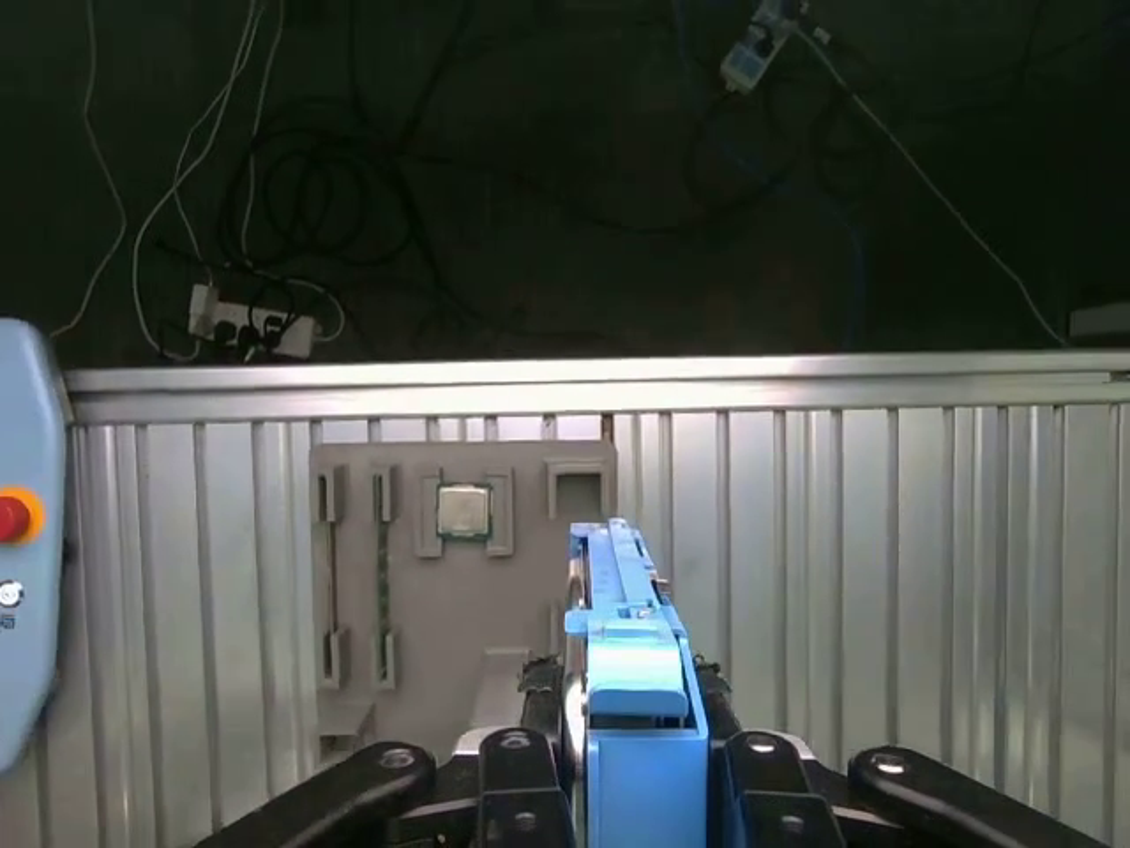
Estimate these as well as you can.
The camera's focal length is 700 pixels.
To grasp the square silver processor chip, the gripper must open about 3.3 centimeters.
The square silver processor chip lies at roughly 45.6 centimeters from the camera.
